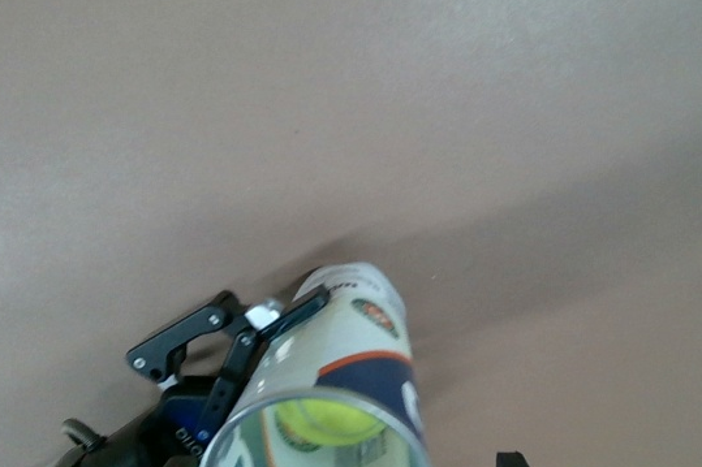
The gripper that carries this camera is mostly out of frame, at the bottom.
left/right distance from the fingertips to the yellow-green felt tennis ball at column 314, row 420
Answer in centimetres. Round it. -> 2 cm to the left
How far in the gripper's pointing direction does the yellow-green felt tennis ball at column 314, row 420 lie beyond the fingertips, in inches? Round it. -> Approximately 3 in
